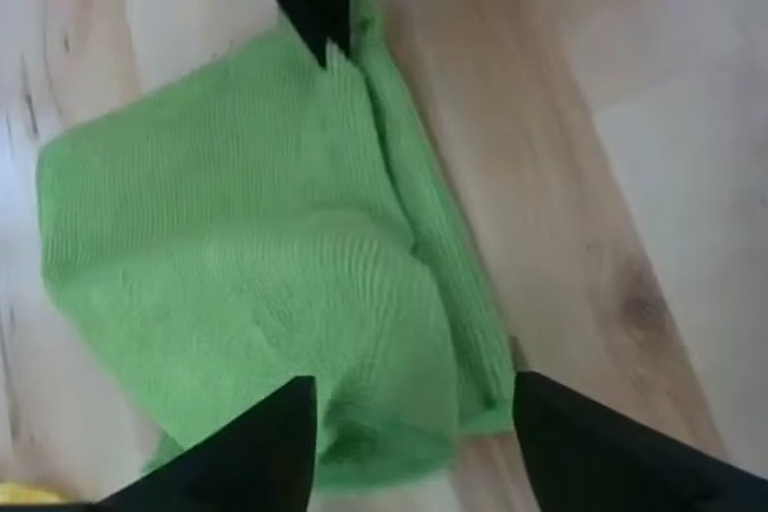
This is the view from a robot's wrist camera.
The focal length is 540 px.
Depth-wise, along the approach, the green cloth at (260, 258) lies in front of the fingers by 8 centimeters.
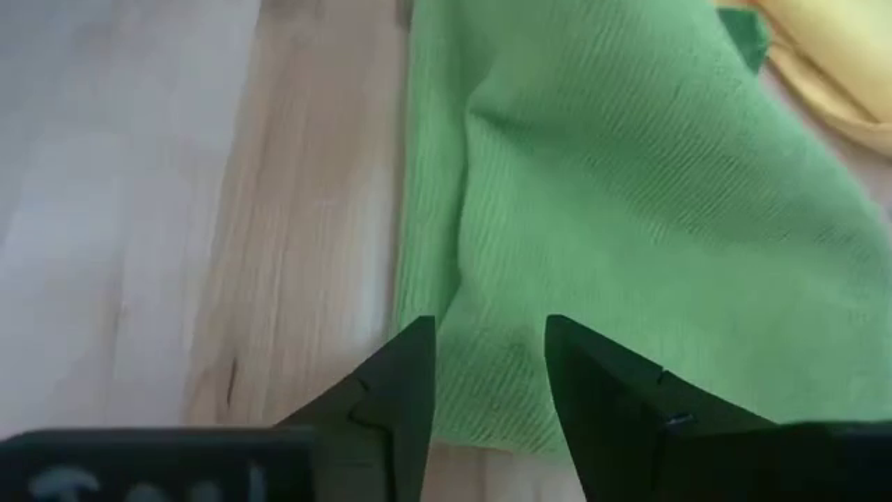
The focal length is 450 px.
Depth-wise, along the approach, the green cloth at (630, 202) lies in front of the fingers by 5 centimeters.
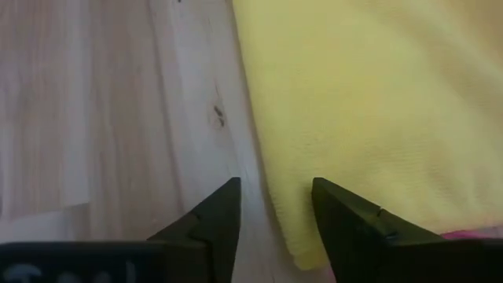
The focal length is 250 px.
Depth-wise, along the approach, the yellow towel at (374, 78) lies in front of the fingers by 4 centimeters.
